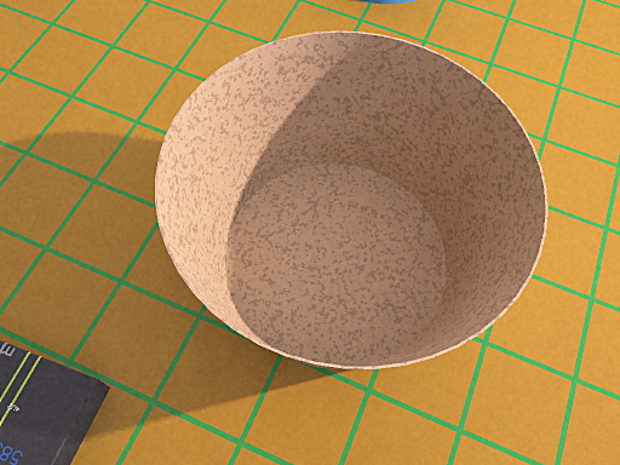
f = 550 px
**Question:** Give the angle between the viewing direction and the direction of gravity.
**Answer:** around 27 deg

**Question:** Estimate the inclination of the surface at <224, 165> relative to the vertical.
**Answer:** around 13 deg

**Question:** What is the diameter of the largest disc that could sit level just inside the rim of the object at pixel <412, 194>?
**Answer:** around 17 centimetres

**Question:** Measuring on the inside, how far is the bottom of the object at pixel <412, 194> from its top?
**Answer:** around 9 centimetres

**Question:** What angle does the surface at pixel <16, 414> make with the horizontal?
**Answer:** around 0 deg

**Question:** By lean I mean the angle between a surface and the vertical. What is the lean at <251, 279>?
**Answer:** around 90 deg

